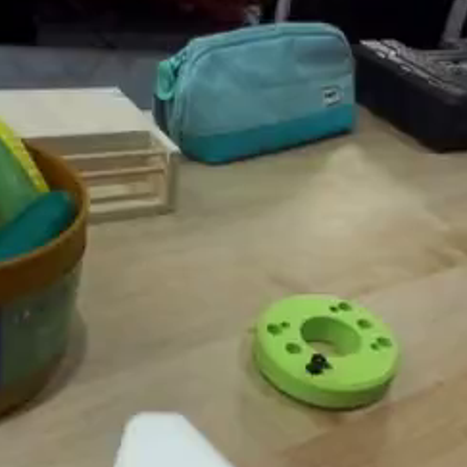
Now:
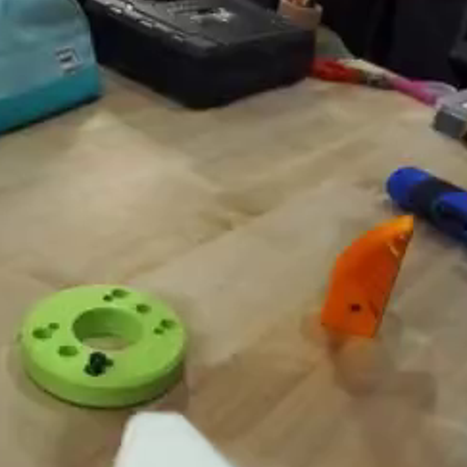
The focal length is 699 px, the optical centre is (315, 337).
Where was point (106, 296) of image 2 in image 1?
[332, 307]
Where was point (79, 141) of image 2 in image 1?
[328, 168]
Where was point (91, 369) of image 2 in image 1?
[311, 368]
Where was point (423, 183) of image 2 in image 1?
out of view
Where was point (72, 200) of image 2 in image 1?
[314, 219]
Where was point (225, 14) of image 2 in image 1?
out of view
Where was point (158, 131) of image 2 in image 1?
[399, 168]
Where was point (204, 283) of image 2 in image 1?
[420, 312]
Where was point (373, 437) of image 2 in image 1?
out of view
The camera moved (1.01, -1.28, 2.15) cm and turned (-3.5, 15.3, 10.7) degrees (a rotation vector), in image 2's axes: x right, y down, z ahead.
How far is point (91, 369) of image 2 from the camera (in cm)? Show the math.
Same point in image 1: (311, 368)
Lens distortion: small
Corrected for the turn = (311, 368) rotated by (3.5, -15.3, -10.7) degrees = (123, 344)
Shift in x = 123 − 91 = 32 px
Pixels from centre = 123 − 315 = -192 px
Depth = (focal length × move right − pixels from centre × move ahead) / shift = (699 × 1.01 − (-192) × 2.15) / 32 = (705.99 − (-412.8)) / 32 = 1118.79 / 32 = 35.0 cm
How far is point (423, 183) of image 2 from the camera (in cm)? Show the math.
Same point in image 1: out of view, so can't triangulate
Depth by eye ≈ 62.6 cm
